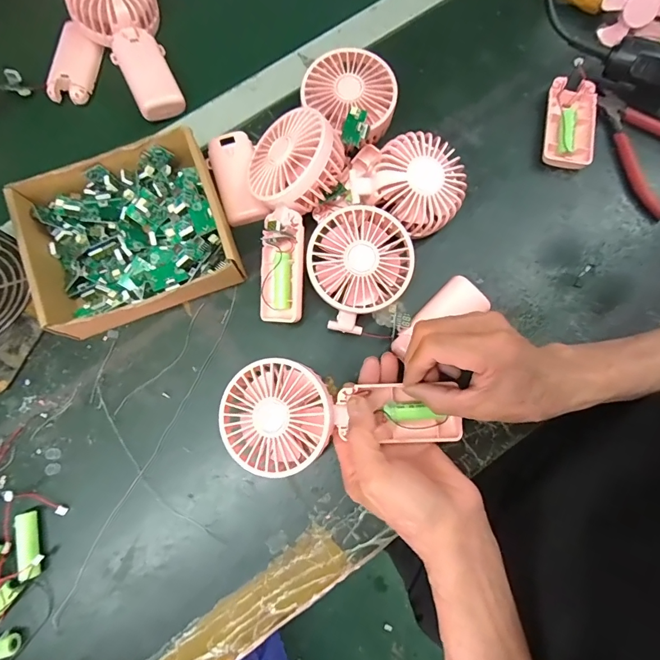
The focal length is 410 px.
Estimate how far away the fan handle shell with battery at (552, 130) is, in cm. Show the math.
Endpoints: (566, 76), (557, 168)
Real size ≈ 9.1 cm
Size in pixels = sqrt((566 - 557)^2 + (168 - 76)^2) = 92 px
Distance from the camera = focal length * real size / size in pixels = 410 * 9.1 / 92 = 40.6 cm
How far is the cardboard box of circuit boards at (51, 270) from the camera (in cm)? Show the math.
Endpoints: (25, 269), (221, 202)
Real size ≈ 18.8 cm
Size in pixels = sqrt((221 - 25)^2 + (269 - 202)^2) = 207 px
Distance from the camera = focal length * real size / size in pixels = 410 * 18.8 / 207 = 37.2 cm
